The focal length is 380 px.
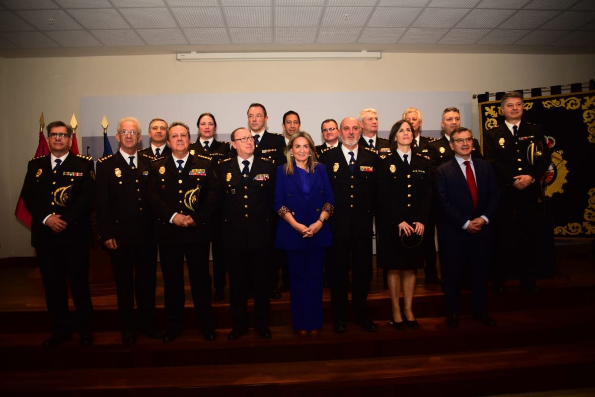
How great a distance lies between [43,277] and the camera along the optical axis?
2.94 m

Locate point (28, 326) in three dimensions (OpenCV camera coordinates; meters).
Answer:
(-2.41, 1.15, 3.39)

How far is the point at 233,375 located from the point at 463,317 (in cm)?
201

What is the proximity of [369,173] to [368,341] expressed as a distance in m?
1.30

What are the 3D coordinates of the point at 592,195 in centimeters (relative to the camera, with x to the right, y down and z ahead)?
(422, -5, 541)

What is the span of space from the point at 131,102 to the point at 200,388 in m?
4.89

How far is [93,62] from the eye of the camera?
6.05 metres

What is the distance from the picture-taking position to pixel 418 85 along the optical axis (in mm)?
6246

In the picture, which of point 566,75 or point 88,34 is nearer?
point 88,34

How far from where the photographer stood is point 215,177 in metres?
2.98

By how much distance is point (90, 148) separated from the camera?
19.6ft

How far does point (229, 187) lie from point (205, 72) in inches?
150

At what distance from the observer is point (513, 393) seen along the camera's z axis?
8.72 feet

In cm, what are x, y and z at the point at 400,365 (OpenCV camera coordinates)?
(75, 121, 275)

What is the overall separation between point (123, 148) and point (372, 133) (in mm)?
2227

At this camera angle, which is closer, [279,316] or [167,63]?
[279,316]

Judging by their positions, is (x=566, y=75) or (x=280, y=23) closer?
(x=280, y=23)

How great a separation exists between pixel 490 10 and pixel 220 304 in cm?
484

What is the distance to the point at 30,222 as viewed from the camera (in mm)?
4801

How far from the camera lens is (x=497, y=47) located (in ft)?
19.9

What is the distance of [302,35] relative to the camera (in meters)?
5.44

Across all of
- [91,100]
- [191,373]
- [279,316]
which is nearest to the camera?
[191,373]

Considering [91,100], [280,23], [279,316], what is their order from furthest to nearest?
[91,100], [280,23], [279,316]
